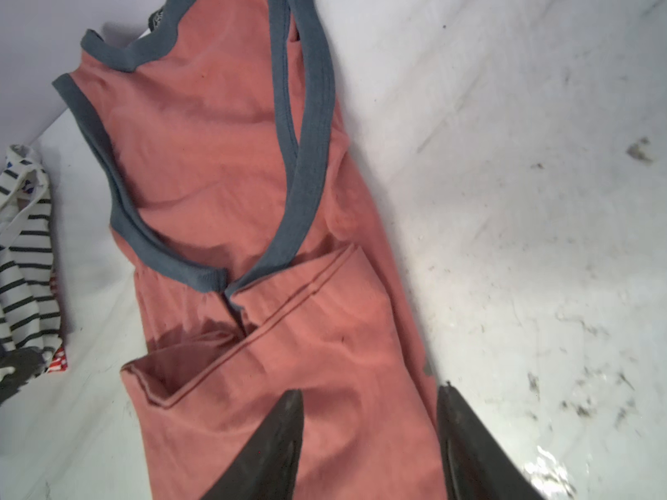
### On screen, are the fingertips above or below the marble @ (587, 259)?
below

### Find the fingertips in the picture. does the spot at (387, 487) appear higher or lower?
lower

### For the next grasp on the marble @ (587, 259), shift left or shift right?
right

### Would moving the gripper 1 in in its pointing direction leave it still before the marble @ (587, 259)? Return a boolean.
true

